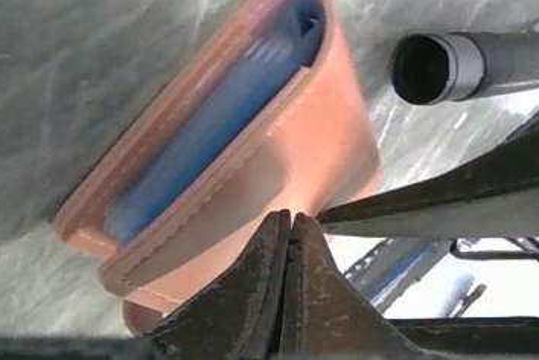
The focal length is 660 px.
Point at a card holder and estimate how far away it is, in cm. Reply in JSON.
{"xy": [244, 145], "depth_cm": 13.9}
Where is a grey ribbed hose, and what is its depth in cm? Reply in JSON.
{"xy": [454, 67], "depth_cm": 21.3}
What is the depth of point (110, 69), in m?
0.121
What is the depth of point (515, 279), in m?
1.009
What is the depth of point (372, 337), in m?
0.080
